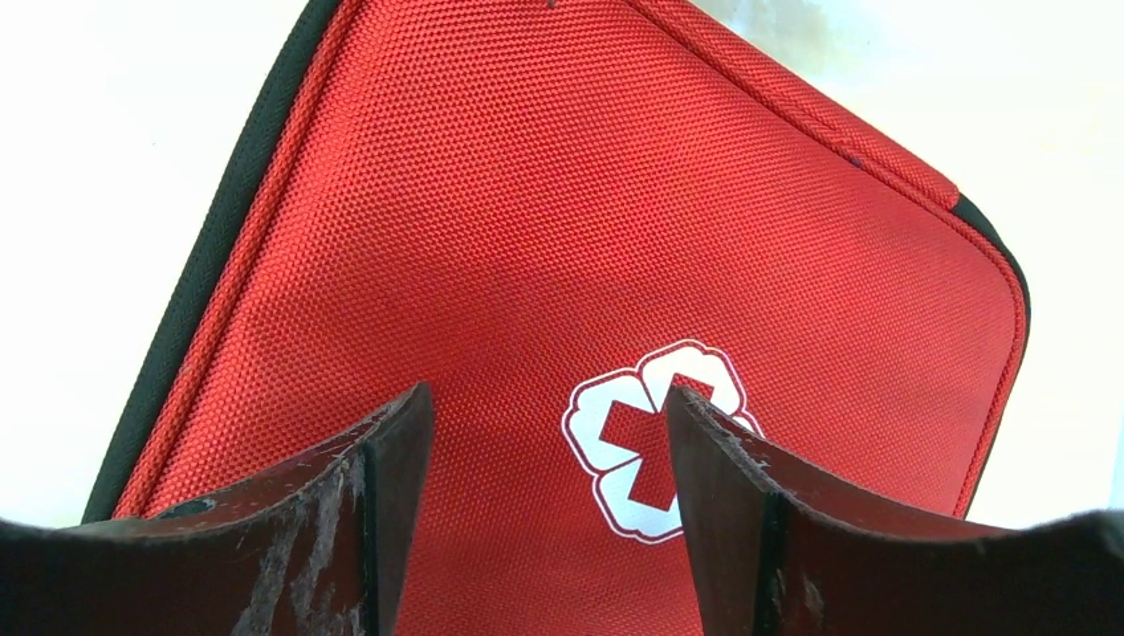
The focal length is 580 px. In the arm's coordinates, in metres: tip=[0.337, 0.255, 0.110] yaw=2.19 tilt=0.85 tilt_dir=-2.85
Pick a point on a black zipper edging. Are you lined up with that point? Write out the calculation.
Black zipper edging: pixel (255, 146)
Where the gripper would land if it went straight down: (545, 399)
Offset right in the picture ≈ -0.067 m
Offset up in the picture ≈ 0.060 m
Picture right, in the arm's axes = (cos(yaw), sin(yaw)) = (cos(2.19), sin(2.19)) = (-0.580, 0.814)
Picture up, in the arm's axes = (-sin(yaw), cos(yaw)) = (-0.814, -0.580)
Move = offset right × picture right + offset up × picture up = -0.067 × (-0.580, 0.814) + 0.060 × (-0.814, -0.580) = (-0.010, -0.089) m
New position = tip + move = (0.337, 0.255) + (-0.010, -0.089) = (0.327, 0.166) m
Length of the move = √((-0.010)² + (-0.089)²) = 0.090 m
Lined up (within 0.02 m)? 0.090 ≥ 0.02, so no
